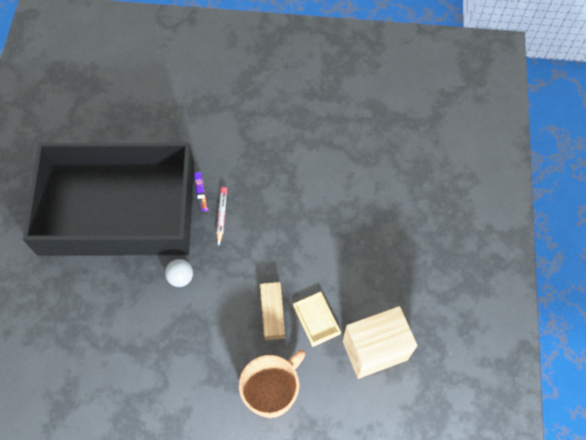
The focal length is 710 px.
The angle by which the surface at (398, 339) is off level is 0 deg.
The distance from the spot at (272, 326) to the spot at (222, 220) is 19.7 cm.
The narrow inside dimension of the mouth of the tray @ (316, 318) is 4.2 cm.
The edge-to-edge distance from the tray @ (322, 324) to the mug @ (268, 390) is 2.9 cm.
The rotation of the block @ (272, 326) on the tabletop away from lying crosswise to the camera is 85 deg.
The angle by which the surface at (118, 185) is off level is 0 deg.
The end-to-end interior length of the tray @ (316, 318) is 6.5 cm.
